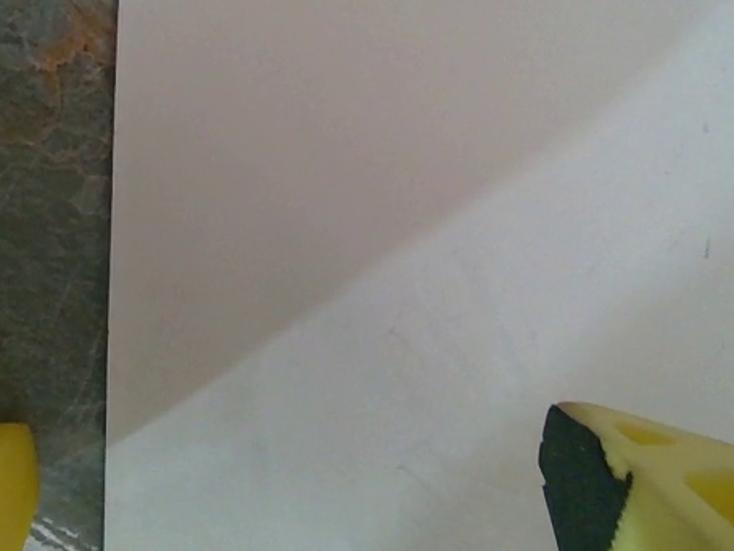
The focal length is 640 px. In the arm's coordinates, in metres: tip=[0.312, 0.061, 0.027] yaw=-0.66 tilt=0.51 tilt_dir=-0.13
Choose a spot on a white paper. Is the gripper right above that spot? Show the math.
White paper: at (459, 120)
Spot straight below the gripper: (243, 386)
Gap right in the picture ≈ 0.043 m
Gap up in the picture ≈ 0.044 m
Picture right, in the arm's axes = (cos(yaw), sin(yaw)) = (cos(-0.66), sin(-0.66)) = (0.790, -0.613)
Picture up, in the arm's axes = (-sin(yaw), cos(yaw)) = (0.613, 0.790)
Move = gap right · picture right + gap up · picture up = 0.043 · (0.790, -0.613) + 0.044 · (0.613, 0.790) = (0.061, 0.008) m
New position = tip + move = (0.312, 0.061) + (0.061, 0.008) = (0.373, 0.069) m
Length of the move = √(0.061² + 0.008²) = 0.062 m
Lined up (within 0.02 m)? 0.062 ≥ 0.02, so no
